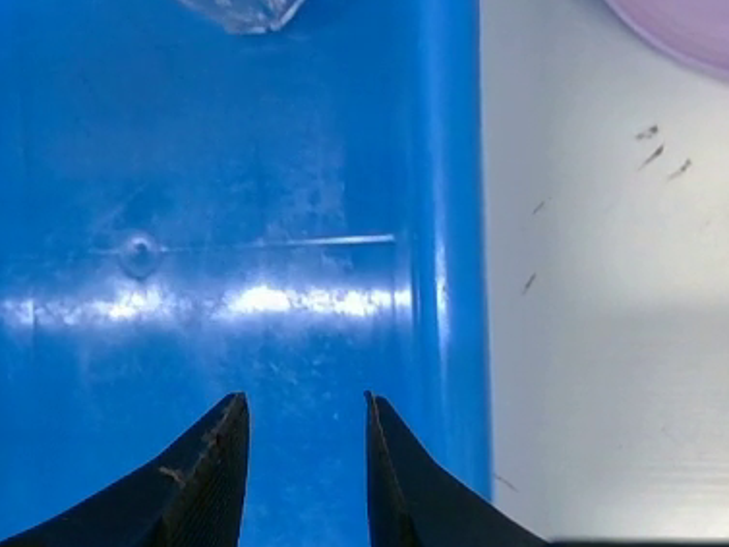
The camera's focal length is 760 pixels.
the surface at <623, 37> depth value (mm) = 363
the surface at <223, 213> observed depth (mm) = 396
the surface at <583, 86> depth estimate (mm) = 365
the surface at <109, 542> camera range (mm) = 76
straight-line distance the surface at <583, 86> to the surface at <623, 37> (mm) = 28
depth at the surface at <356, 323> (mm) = 383
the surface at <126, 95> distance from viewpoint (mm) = 406
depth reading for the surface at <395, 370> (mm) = 379
